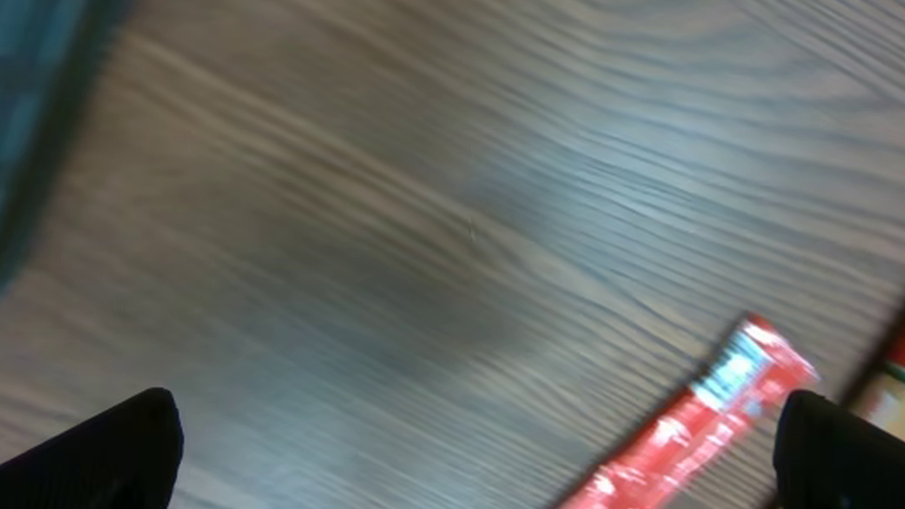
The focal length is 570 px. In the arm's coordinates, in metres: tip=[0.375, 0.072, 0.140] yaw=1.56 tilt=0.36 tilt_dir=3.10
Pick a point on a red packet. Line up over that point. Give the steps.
Red packet: pixel (759, 369)
Spot straight below the gripper: (464, 269)
Error right in the image ≈ 0.124 m
Error up in the image ≈ -0.040 m
Image right, in the arm's axes = (cos(yaw), sin(yaw)) = (cos(1.56), sin(1.56)) = (0.011, 1.000)
Image up, in the arm's axes = (-sin(yaw), cos(yaw)) = (-1.000, 0.011)
Move = error right * image right + error up * image up = 0.124 * (0.011, 1.000) + (-0.040) * (-1.000, 0.011) = (0.041, 0.124) m
Goal = tip + move = (0.375, 0.072) + (0.041, 0.124) = (0.416, 0.196) m
Distance to move = sqrt(0.041^2 + 0.124^2) = 0.131 m
Lined up already (within 0.02 m)? 0.131 >= 0.02, so no
